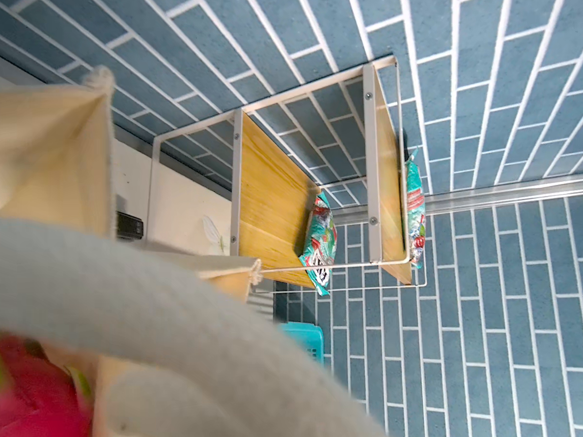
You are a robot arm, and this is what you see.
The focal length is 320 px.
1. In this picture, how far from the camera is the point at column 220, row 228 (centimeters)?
The point at column 220, row 228 sits about 65.6 cm away.
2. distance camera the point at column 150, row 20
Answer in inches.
Maybe 13.0 in.
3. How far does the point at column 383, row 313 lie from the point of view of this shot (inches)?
It's about 29.5 in away.
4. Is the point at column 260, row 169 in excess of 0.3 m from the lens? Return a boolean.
true
